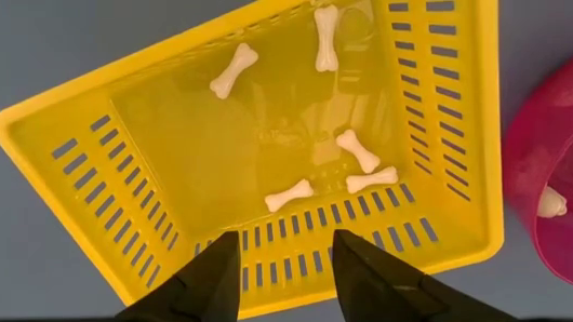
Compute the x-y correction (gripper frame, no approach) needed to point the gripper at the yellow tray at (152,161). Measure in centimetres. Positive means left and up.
+6.1, +0.9
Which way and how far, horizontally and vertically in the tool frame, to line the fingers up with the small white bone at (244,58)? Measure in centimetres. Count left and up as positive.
+1.5, +5.7
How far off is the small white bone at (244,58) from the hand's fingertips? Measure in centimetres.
8.6
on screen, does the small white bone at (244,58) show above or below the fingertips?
above
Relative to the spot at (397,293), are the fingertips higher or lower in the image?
higher
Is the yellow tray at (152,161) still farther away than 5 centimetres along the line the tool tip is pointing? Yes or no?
yes
